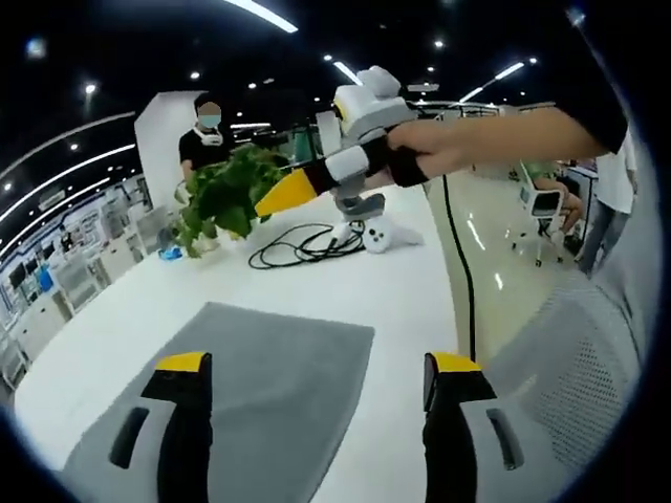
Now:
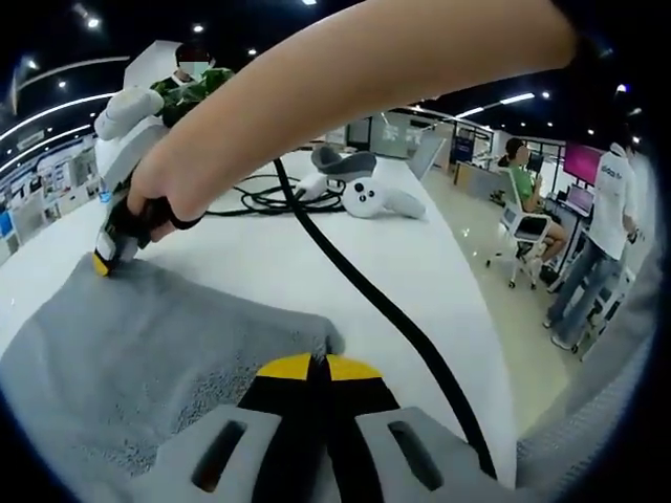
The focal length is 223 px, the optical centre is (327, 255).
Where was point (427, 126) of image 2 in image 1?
[435, 116]
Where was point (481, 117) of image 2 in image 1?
[483, 97]
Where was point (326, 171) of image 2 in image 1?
[349, 213]
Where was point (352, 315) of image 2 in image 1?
[371, 320]
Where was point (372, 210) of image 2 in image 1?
[383, 247]
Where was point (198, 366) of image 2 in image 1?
[301, 354]
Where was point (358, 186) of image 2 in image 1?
[371, 231]
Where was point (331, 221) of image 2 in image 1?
[356, 261]
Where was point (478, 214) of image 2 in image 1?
[500, 197]
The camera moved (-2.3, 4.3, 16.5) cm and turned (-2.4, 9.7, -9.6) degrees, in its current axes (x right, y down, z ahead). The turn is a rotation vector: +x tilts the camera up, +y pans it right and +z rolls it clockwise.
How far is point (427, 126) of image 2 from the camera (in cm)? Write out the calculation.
Same point in image 1: (435, 116)
Lens distortion: too large to triangulate
Depth ~ 509.3 cm
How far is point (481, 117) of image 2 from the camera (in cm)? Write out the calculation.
Same point in image 1: (483, 97)
Lens distortion: too large to triangulate
Depth ~ 438.8 cm
